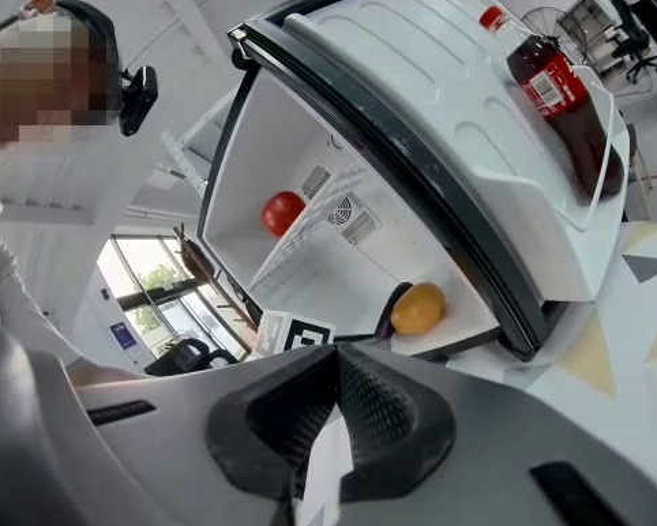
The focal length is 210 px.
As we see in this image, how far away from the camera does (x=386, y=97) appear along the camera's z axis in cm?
12.3

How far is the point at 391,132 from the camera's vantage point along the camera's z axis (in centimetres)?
12.6

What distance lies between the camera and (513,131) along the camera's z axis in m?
0.12

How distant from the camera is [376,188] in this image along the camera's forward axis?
39.1cm

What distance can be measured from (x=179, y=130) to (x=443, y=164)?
2.12 meters

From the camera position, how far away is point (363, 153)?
5.98 inches

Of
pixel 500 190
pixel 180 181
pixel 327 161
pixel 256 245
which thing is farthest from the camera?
pixel 180 181

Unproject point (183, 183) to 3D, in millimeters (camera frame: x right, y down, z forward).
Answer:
(-3744, -1959, 4446)

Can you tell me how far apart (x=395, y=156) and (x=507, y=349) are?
0.26m

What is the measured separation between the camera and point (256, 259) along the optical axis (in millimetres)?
476

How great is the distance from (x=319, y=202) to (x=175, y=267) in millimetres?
6245

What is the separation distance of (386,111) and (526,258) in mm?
162

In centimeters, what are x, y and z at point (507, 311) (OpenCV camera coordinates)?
(15.8, 4.7, 14.7)

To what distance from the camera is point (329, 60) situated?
0.12 meters

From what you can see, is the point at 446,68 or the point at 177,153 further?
the point at 177,153

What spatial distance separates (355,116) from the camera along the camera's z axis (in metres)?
0.13

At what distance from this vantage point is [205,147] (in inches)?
35.10

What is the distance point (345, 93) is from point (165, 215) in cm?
666.2

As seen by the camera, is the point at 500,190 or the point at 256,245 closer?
the point at 500,190

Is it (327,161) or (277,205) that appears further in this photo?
(327,161)

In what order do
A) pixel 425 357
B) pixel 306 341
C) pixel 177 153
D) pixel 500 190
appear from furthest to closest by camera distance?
1. pixel 177 153
2. pixel 425 357
3. pixel 306 341
4. pixel 500 190

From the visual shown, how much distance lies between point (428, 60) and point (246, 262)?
1.547 feet

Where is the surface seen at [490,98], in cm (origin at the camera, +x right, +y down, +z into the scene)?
(14.7, -14.7, 12.2)
